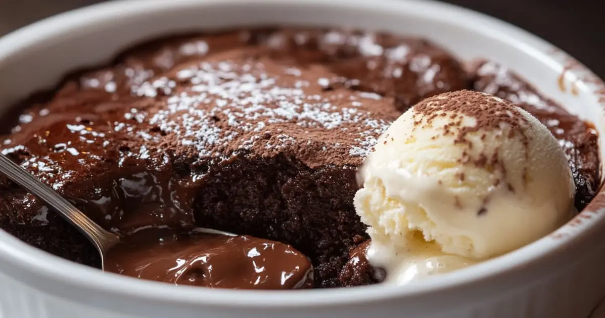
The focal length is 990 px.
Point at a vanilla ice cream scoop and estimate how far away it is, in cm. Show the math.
Location: (462, 185)
Edge pixels: (362, 220), (561, 149)
Size in pixels = √((561 − 362)² + (220 − 149)²) = 211 px
Real size ≈ 5.1 cm
Depth = focal length × real size / size in pixels = 990 × 5.1 / 211 = 23.9 cm
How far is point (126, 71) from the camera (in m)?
0.321
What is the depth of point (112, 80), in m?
0.316
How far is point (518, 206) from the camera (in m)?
0.233
